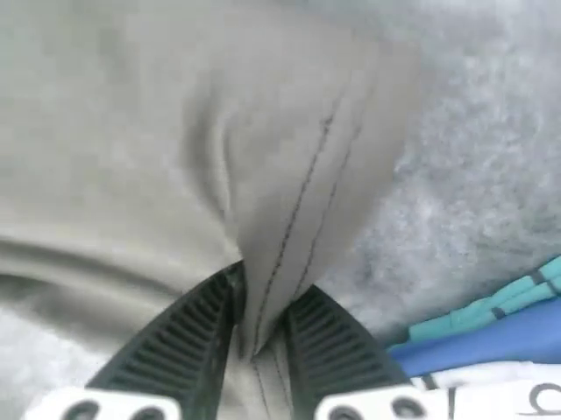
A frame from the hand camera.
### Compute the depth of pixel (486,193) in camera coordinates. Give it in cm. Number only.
15.4

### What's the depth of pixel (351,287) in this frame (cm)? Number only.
18.0

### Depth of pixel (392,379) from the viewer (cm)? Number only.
8.3

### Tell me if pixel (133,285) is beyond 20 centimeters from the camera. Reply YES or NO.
NO.

